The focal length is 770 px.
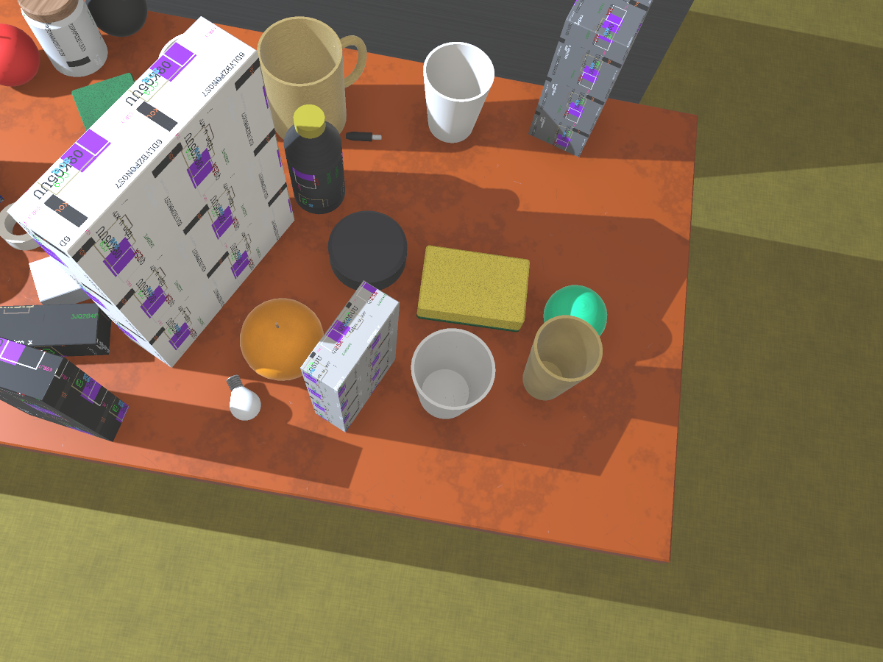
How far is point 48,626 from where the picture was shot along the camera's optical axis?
1260 millimetres

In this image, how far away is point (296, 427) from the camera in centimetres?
78.7

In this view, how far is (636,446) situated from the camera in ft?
2.655

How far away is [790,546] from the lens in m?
1.400

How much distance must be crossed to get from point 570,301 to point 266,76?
390 mm

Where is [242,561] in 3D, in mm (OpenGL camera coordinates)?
(-341, -395, -1317)

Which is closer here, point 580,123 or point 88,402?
point 88,402

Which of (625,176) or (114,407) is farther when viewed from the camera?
(625,176)

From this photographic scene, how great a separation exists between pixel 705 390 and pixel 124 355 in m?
1.088

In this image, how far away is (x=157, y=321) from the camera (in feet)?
2.316

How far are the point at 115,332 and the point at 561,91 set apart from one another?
0.539 metres

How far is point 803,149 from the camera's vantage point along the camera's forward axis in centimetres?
168.4

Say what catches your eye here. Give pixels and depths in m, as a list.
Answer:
- cup (452,372): 0.815 m
- can (367,249): 0.820 m

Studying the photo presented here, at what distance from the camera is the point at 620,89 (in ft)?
4.305

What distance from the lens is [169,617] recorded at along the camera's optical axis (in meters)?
1.279

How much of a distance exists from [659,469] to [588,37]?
443mm

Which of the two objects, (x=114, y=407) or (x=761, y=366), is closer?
(x=114, y=407)

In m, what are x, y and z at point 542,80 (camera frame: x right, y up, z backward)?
(0.174, 0.432, -1.324)
